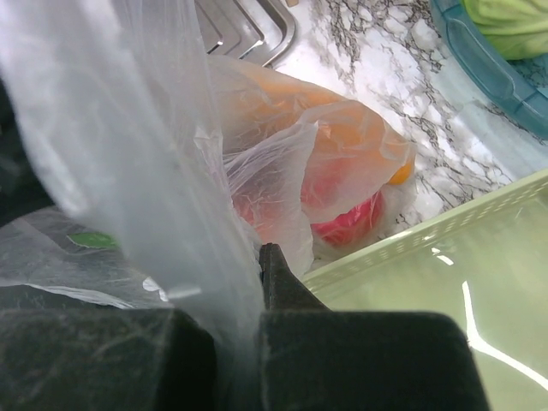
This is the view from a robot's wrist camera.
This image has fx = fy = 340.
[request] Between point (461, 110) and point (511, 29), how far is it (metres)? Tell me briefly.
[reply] From point (511, 29) to point (461, 110) it is 0.084 metres.
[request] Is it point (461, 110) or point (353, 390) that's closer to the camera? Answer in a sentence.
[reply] Comparing point (461, 110) and point (353, 390), the smaller distance from the camera belongs to point (353, 390).
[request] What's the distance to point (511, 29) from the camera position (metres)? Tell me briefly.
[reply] Point (511, 29) lies at roughly 0.266 metres from the camera.
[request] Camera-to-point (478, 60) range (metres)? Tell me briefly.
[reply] The photo places point (478, 60) at a depth of 0.268 metres.
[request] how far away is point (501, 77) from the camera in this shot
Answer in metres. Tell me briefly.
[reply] The distance from the camera to point (501, 77) is 0.255 metres.
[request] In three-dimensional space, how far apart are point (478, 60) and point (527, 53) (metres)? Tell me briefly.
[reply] The distance of point (478, 60) from point (527, 53) is about 0.053 metres.
